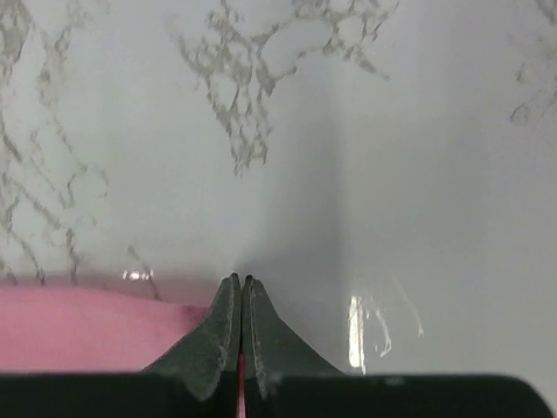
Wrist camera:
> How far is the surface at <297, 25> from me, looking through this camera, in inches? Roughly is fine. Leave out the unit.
6
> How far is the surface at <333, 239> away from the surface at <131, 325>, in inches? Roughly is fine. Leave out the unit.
3
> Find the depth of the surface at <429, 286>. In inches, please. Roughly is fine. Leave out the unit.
6
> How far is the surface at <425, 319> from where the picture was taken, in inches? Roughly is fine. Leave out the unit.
6
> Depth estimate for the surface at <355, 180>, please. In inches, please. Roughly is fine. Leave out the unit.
6
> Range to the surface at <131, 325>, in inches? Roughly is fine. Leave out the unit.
6
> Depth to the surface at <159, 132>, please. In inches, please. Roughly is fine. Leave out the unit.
6
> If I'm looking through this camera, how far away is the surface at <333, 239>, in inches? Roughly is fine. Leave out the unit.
6
